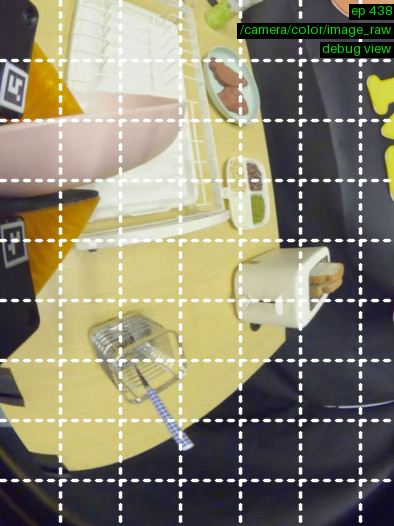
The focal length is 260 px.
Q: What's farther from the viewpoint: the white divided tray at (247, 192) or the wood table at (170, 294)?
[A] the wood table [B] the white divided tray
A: [B] the white divided tray
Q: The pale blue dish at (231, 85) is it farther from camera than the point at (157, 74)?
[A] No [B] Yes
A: [B] Yes
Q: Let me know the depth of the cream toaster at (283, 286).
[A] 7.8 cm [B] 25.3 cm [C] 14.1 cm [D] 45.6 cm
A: [D] 45.6 cm
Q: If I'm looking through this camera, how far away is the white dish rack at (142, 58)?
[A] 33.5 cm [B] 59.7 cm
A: [A] 33.5 cm
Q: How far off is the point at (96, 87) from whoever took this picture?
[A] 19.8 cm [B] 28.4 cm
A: [B] 28.4 cm
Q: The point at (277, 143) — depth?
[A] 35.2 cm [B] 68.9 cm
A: [B] 68.9 cm
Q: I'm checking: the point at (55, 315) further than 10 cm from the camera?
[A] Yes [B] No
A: [A] Yes
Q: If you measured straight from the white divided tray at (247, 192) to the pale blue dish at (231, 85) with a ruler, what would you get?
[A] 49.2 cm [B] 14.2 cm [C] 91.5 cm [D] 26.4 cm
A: [D] 26.4 cm
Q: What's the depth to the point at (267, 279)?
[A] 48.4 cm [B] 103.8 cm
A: [A] 48.4 cm
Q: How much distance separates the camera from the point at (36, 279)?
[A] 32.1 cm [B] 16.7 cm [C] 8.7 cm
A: [C] 8.7 cm
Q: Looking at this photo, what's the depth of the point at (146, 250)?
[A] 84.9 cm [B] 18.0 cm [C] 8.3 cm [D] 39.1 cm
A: [D] 39.1 cm
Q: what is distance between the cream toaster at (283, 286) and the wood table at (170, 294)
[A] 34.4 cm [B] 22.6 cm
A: [B] 22.6 cm
